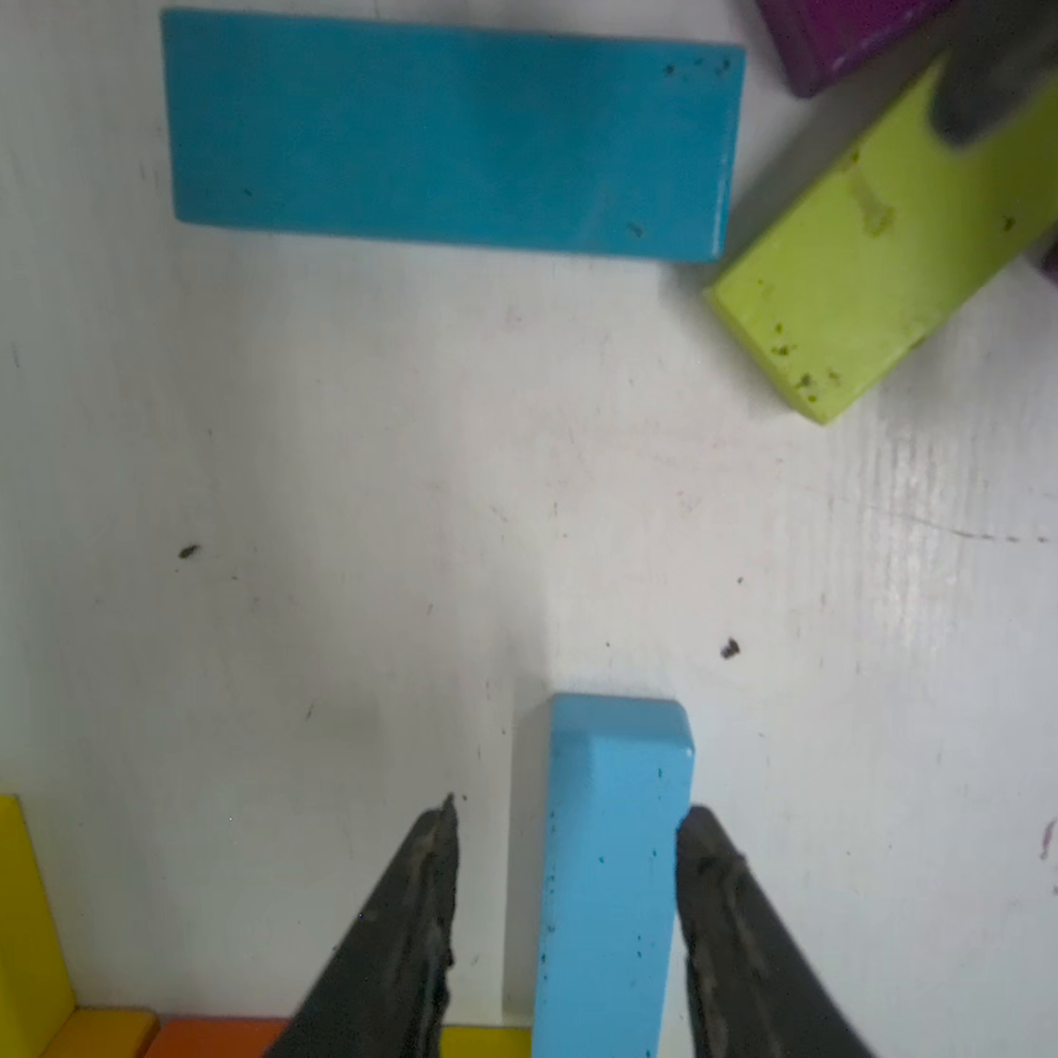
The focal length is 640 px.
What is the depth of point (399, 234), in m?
0.106
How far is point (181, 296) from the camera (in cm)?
12.2
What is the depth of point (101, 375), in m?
0.126
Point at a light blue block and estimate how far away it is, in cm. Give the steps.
Position in the image: (372, 130)
Edges: (168, 114), (733, 155)
Span in the image = √((733 − 168)² + (155 − 114)²) = 566 px
Real span ≈ 9.0 cm
Depth = focal length × real span / span in the image = 640 × 9.0 / 566 = 10.2 cm
